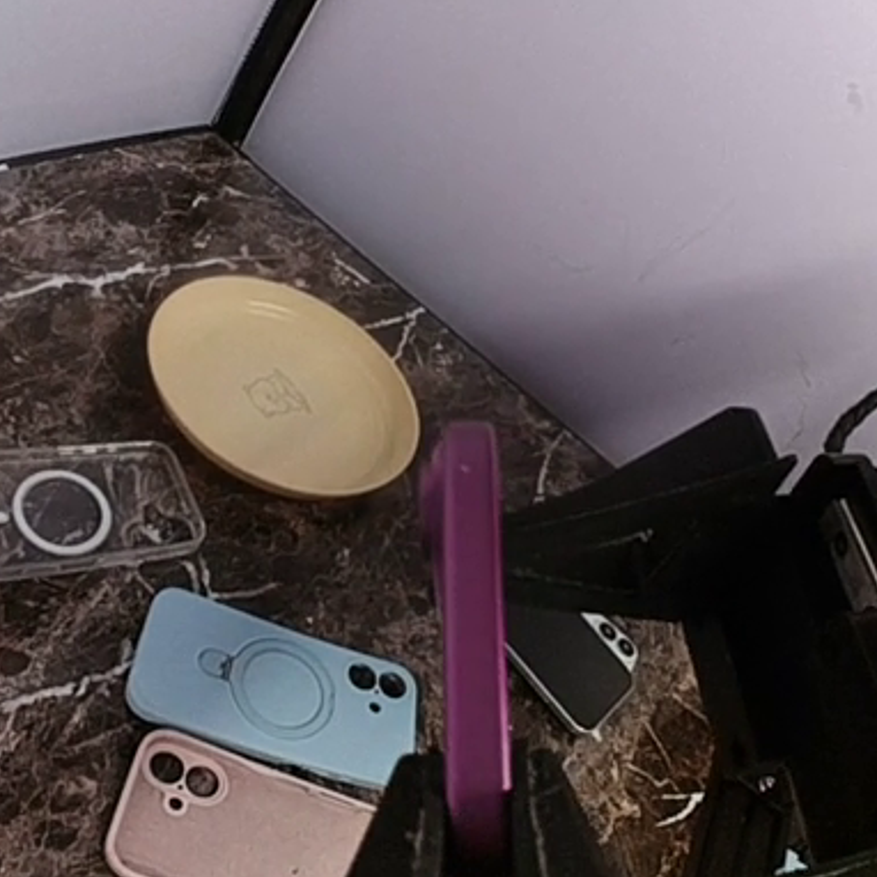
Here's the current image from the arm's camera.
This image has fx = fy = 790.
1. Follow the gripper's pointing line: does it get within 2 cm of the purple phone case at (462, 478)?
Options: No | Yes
No
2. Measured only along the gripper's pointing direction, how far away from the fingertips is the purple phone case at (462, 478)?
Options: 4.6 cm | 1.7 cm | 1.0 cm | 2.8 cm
2.8 cm
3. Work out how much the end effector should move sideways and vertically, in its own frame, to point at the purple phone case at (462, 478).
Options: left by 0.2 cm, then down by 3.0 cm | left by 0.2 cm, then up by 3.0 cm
left by 0.2 cm, then up by 3.0 cm
